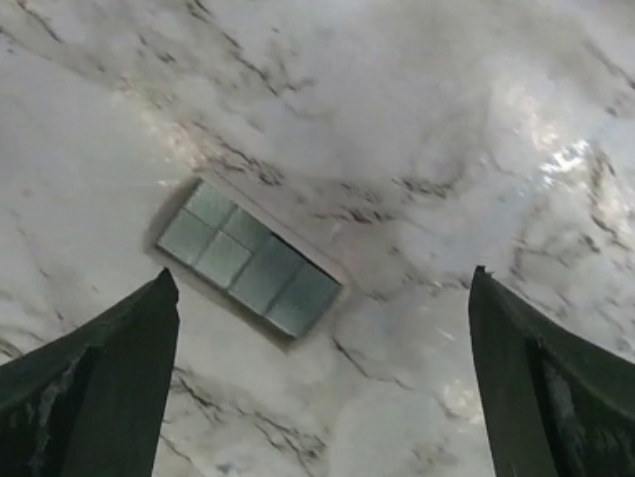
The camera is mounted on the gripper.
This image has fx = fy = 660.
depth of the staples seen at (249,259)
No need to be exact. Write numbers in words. One hundred ninety-eight millimetres
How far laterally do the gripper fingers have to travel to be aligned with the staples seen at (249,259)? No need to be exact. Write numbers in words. Twenty-four millimetres left
